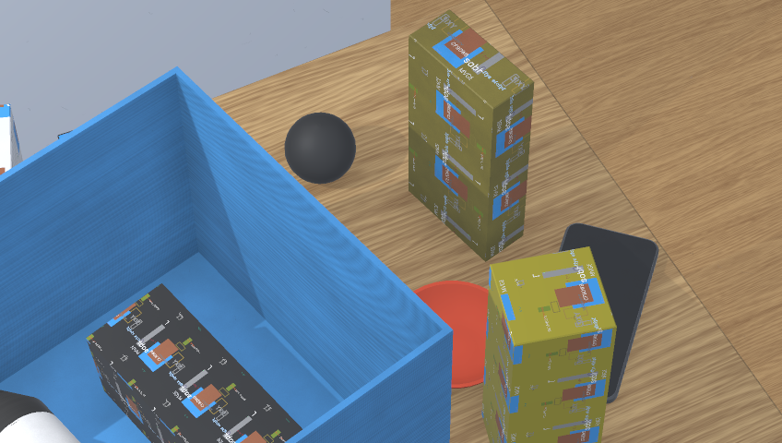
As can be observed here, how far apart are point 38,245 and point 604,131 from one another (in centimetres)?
137.6

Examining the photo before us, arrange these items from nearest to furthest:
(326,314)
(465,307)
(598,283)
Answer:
1. (598,283)
2. (326,314)
3. (465,307)

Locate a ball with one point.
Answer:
(320, 148)

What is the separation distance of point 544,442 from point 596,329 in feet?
0.450

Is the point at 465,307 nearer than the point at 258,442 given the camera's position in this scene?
No

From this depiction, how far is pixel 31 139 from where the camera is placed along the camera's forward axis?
210.3cm

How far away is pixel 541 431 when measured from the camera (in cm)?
156.6

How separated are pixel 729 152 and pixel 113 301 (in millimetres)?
1308

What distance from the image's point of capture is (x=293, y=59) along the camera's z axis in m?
2.197

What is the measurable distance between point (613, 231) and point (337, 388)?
10.38 inches

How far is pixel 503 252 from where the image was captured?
175.6 cm

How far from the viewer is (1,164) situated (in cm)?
160.9

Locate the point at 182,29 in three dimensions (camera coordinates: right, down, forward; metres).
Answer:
(-0.197, -0.181, 2.087)

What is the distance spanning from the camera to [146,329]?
1612 mm

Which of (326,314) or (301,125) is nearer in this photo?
(326,314)

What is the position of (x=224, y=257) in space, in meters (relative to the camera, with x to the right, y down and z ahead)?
(-0.129, 0.028, 1.711)

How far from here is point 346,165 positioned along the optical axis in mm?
1770

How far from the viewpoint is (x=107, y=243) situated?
5.442 feet
